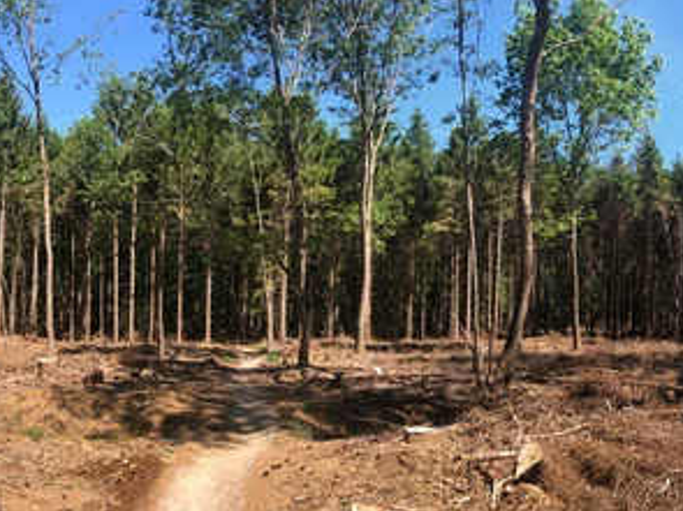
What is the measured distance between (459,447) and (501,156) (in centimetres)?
3195

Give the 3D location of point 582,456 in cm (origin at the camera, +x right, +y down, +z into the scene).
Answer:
(277, 238, 945)

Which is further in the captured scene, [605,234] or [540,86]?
[605,234]

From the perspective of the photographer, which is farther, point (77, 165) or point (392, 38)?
point (77, 165)

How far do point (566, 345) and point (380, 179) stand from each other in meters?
13.4

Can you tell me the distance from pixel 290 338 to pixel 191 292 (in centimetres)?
1320

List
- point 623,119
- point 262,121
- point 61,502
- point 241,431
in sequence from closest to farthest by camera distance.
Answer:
point 61,502 → point 241,431 → point 262,121 → point 623,119

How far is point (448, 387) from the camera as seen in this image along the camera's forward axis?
1923 cm

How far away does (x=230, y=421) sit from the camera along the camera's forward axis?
51.8 feet

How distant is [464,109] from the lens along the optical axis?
20.4m

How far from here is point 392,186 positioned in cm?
4663

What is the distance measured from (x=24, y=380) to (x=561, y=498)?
49.5ft

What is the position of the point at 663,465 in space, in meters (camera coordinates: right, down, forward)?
(3.40, 2.29, 8.84)

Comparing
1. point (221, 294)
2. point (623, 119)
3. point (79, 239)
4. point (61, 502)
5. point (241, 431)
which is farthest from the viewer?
point (221, 294)

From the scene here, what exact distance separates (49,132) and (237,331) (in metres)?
22.2

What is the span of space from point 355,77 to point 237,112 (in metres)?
4.87

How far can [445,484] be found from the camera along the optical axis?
9388 millimetres

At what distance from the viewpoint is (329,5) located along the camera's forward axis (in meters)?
25.0

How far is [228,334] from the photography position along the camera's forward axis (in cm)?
6109

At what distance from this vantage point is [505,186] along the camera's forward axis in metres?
44.4

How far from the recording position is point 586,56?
31.6 m

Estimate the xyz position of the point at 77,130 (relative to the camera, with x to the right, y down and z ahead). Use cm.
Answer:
(-1625, -778, 4419)
